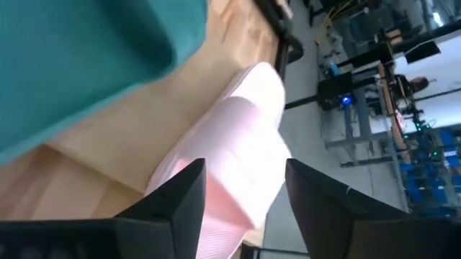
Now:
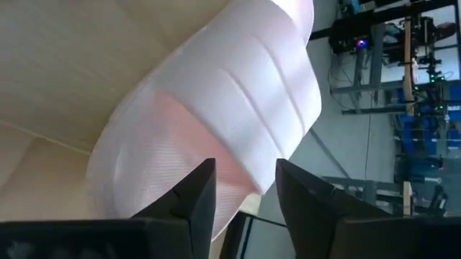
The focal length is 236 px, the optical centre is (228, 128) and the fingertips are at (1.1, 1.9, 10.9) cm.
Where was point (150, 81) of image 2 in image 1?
[177, 152]
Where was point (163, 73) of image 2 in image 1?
[184, 147]
